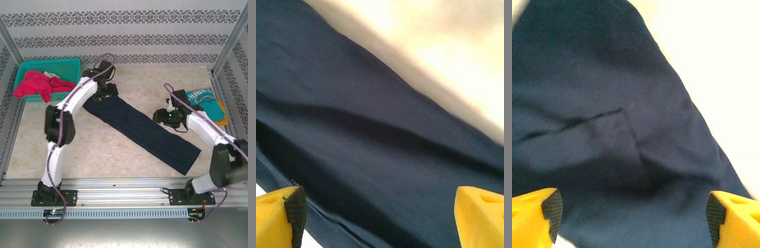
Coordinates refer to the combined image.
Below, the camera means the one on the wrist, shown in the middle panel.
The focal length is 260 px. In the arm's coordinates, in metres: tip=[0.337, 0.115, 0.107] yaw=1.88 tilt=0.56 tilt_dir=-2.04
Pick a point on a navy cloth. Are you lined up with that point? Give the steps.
Navy cloth: pixel (339, 132)
Going straight down, the gripper lands at: (432, 145)
Error right in the picture ≈ -0.071 m
Error up in the picture ≈ 0.005 m
Picture right, in the arm's axes = (cos(yaw), sin(yaw)) = (cos(1.88), sin(1.88)) = (-0.304, 0.953)
Picture up, in the arm's axes = (-sin(yaw), cos(yaw)) = (-0.953, -0.304)
Move = error right × picture right + error up × picture up = -0.071 × (-0.304, 0.953) + 0.005 × (-0.953, -0.304) = (0.017, -0.069) m
Goal = tip + move = (0.337, 0.115) + (0.017, -0.069) = (0.354, 0.046) m
Length of the move = √(0.017² + (-0.069)²) = 0.071 m
Lined up (within 0.02 m)? 0.071 ≥ 0.02, so no
